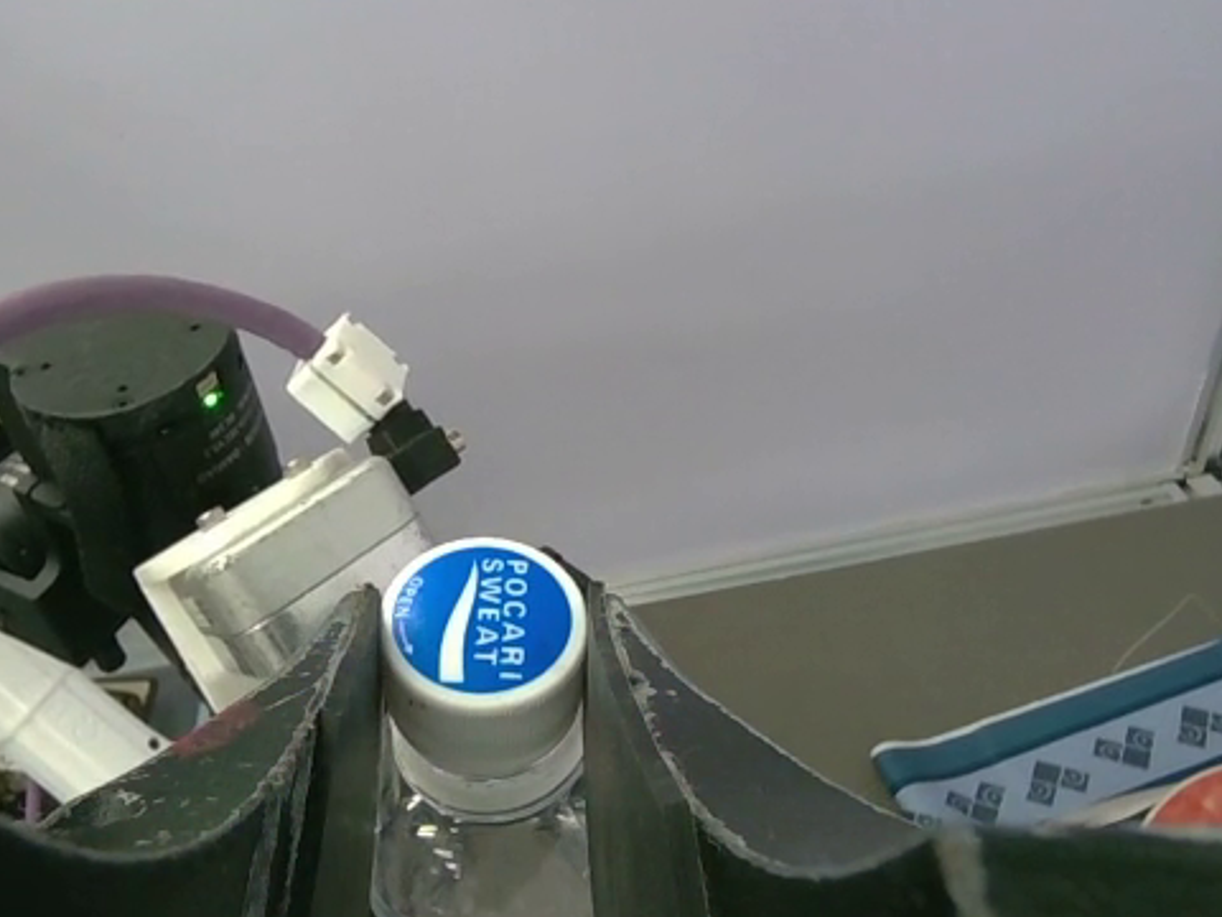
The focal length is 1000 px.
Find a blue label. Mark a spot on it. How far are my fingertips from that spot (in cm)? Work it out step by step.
Where the fingertips would meet: at (488, 615), depth ≈ 14.9 cm
Blue label: at (482, 622), depth ≈ 13.1 cm
Ahead = object depth - fingertip depth = 13.1 - 14.9 = -1.8 cm
Right of the fingertips ≈ 0.0 cm
Down from the fingertips ≈ -0.1 cm
Straight-line distance = sqrt(ahead^2 + right^2 + down^2) = sqrt((-1.8)^2 + 0.0^2 + (-0.1)^2) = 1.8 cm
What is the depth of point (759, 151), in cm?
64.3
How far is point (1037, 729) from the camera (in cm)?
64.5
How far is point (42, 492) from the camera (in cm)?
29.0
